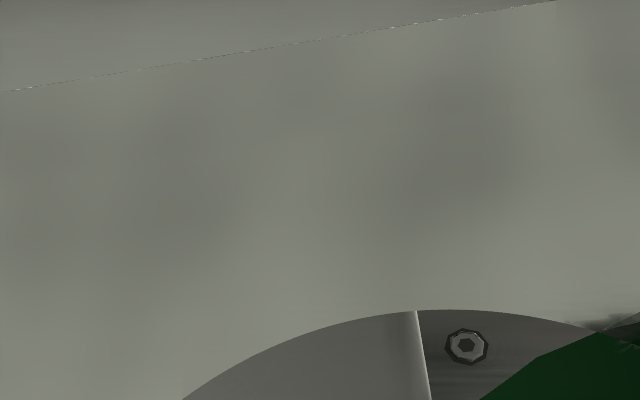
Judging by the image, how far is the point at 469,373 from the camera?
0.066m

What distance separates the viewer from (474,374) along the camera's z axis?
6.6 centimetres

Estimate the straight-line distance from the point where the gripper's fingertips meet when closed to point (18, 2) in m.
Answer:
0.085

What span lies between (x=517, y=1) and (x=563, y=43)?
0.105 feet

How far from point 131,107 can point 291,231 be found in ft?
0.045

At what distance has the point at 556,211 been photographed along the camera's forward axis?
21 millimetres

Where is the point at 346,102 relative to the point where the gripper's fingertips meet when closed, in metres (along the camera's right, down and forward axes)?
(0.004, 0.023, -0.127)

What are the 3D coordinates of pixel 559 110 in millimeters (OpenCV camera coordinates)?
(10, -4, 25)

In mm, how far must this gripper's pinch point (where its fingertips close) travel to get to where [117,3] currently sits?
85

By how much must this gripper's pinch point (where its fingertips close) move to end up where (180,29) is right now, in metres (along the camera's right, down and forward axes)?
(-0.013, 0.009, -0.089)

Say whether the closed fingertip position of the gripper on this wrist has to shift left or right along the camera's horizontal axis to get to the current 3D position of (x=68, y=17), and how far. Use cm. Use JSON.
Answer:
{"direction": "left", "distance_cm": 2.8}

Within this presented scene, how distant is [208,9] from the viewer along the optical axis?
0.227 ft

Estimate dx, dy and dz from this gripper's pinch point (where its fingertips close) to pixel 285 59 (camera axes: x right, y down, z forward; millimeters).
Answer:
(1, 20, -123)

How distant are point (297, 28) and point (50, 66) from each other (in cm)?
2.7

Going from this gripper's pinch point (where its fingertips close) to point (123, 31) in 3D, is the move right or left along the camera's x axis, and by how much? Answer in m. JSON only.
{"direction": "left", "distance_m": 0.020}

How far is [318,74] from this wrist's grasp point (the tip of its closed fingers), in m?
0.127

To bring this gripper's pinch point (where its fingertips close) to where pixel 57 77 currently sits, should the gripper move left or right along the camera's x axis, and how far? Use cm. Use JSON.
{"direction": "left", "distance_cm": 2.5}
